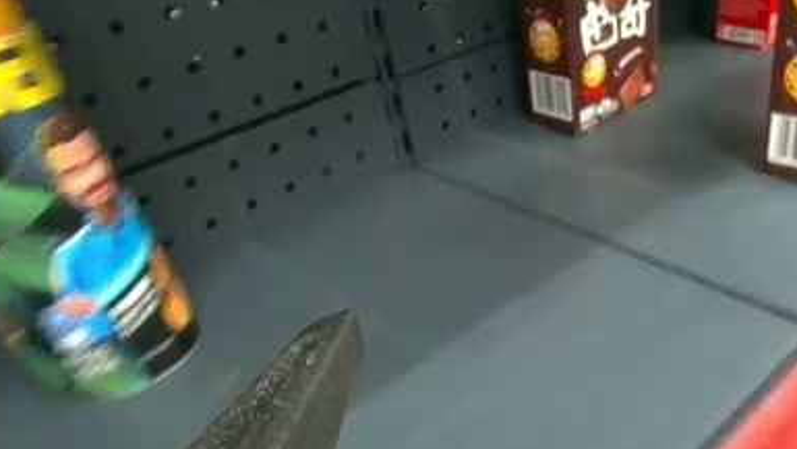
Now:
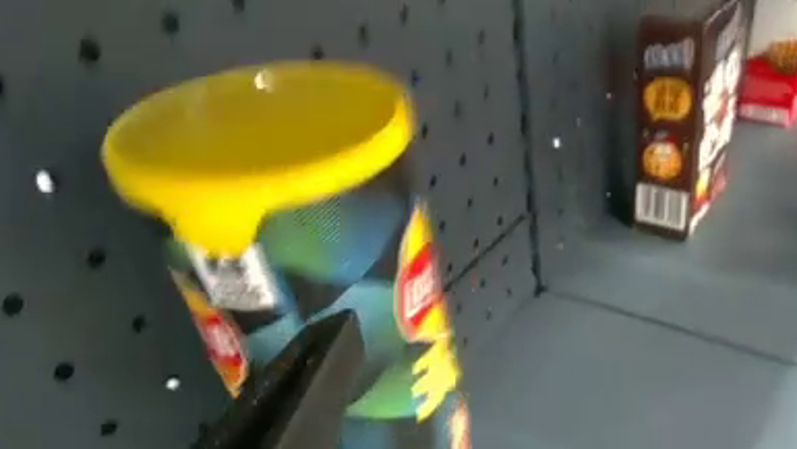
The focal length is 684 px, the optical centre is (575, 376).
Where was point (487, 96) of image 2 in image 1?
out of view
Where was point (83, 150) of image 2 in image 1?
out of view
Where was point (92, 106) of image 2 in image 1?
out of view
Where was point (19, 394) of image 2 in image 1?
out of view
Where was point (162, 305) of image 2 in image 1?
out of view
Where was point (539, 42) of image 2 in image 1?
out of view
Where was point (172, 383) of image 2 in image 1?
out of view
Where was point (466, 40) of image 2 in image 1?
out of view
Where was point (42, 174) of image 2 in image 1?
out of view
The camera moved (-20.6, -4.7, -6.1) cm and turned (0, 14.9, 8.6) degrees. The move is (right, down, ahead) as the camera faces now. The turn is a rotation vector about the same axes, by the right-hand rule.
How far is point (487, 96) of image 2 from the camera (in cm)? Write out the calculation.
In image 1: out of view, so can't triangulate
Estimated depth ≈ 36.0 cm
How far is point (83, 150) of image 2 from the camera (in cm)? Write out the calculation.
In image 1: out of view, so can't triangulate
Estimated depth ≈ 18.7 cm
